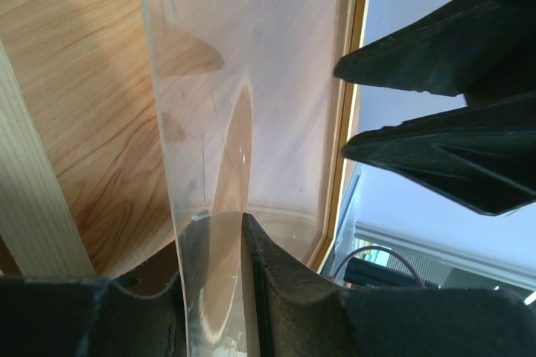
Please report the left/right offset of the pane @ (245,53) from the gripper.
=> right: 0.011 m
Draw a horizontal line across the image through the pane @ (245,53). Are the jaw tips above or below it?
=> below
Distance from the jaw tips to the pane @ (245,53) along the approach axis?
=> ~0.071 m
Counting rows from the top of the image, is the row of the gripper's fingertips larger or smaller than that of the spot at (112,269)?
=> smaller
